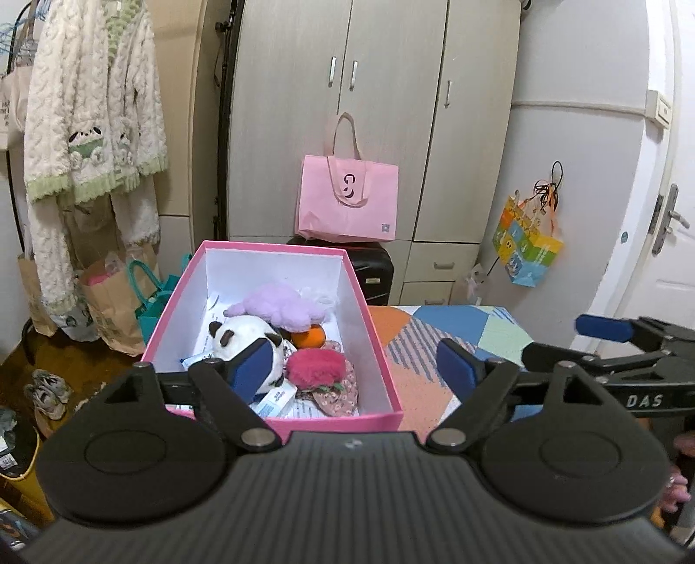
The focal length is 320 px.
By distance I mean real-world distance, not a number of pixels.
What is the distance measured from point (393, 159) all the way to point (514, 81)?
2.274 feet

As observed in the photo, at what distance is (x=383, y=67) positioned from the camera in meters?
0.949

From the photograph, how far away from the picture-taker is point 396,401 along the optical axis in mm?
230

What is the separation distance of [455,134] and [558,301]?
0.710 m

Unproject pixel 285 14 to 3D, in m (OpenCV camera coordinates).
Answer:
(-0.213, -0.818, 0.799)

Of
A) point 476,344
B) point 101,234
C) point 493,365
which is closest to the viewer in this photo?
point 493,365

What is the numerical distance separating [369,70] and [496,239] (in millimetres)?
756

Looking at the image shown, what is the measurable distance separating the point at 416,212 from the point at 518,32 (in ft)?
3.042

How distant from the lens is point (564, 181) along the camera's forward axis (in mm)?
873

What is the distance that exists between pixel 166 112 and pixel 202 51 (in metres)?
0.268

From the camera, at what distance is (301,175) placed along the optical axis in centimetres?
106.7

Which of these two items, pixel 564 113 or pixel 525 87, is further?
pixel 525 87

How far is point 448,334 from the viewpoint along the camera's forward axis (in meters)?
0.494

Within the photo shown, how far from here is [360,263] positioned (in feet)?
3.329

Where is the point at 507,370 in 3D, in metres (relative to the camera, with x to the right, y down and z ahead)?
(0.050, 0.033, 0.092)

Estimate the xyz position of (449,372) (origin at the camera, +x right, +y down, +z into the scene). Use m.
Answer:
(0.041, 0.044, 0.126)

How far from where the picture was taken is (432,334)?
0.492m

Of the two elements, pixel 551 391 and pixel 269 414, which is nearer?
pixel 551 391

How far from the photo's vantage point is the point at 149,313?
89.3 cm

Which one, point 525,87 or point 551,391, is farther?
point 525,87

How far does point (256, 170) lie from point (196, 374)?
3.400ft

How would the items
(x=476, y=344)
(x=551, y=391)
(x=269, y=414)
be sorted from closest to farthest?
(x=551, y=391) → (x=269, y=414) → (x=476, y=344)

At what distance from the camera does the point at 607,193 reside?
2.277ft
